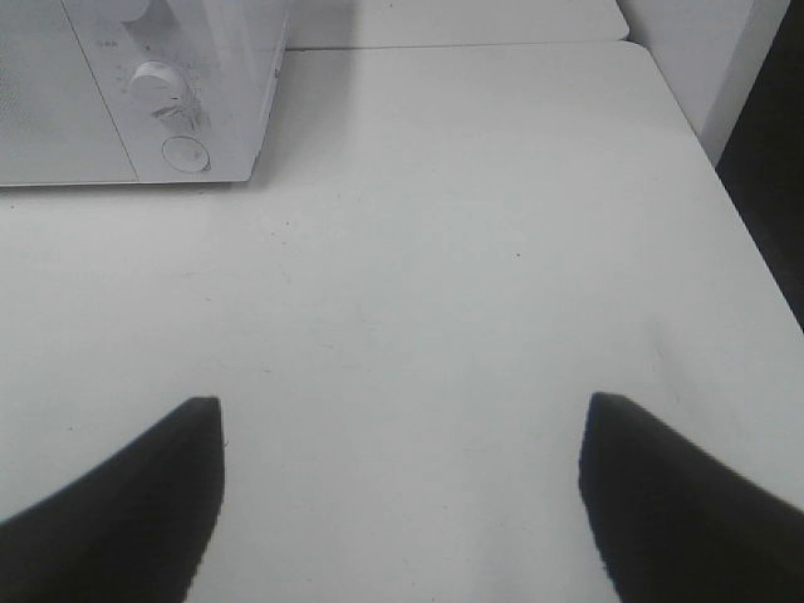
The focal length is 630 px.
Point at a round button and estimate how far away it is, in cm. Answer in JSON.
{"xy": [185, 153], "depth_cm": 50.4}
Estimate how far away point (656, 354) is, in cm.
41.8
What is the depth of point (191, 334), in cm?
43.8
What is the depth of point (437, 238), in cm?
49.7
